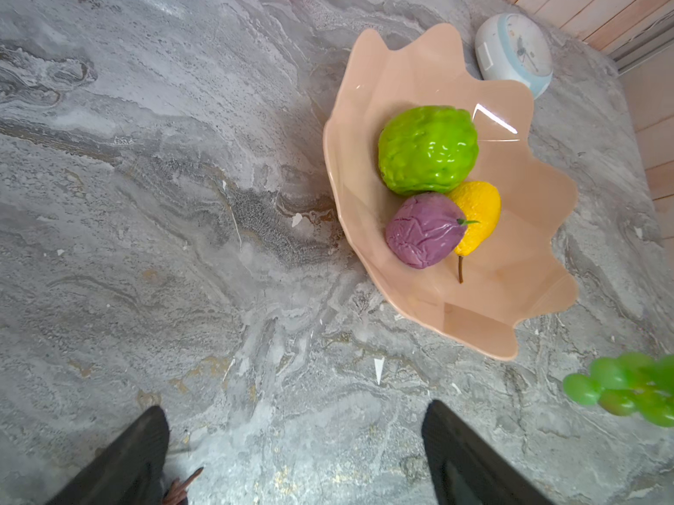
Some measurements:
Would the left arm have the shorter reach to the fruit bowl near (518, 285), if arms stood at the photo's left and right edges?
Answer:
no
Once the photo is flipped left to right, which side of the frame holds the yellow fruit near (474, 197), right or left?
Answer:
left
